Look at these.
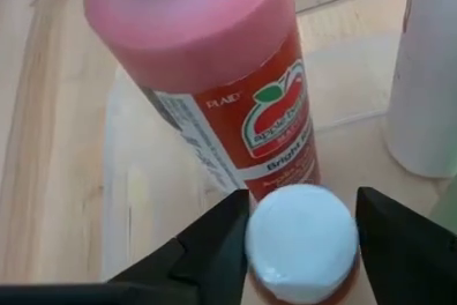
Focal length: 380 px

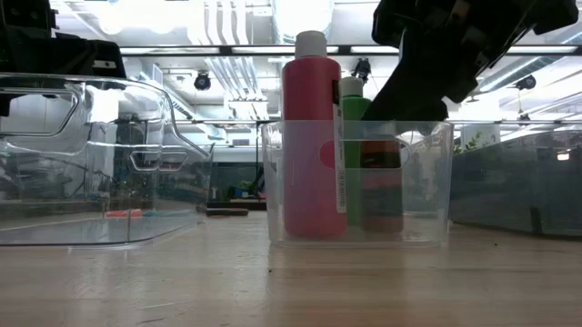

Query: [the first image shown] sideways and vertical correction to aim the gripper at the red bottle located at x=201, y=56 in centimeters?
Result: 2.6 cm left and 4.6 cm up.
